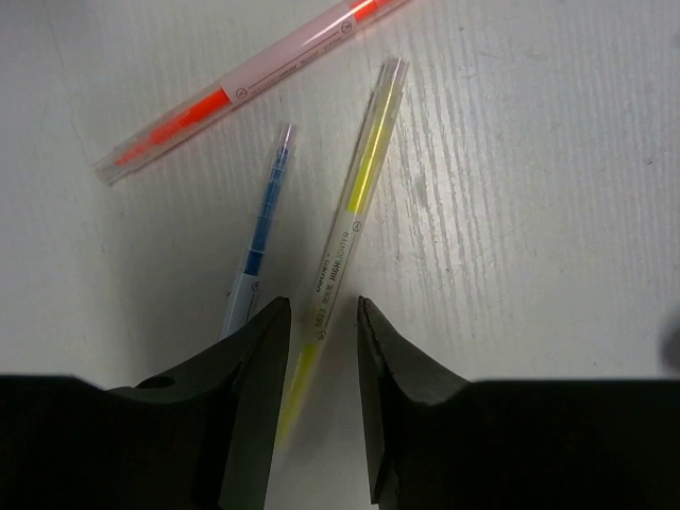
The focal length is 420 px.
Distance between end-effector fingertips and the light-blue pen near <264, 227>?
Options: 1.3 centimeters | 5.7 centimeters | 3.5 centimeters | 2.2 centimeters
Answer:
3.5 centimeters
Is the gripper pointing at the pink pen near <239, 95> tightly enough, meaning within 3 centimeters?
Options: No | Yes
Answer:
No
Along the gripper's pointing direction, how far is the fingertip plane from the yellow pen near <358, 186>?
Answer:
2.8 centimeters
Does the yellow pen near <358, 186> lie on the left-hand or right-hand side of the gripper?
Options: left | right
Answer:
right
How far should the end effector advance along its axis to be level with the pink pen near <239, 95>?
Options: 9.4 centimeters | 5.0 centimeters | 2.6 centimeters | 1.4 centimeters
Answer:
5.0 centimeters
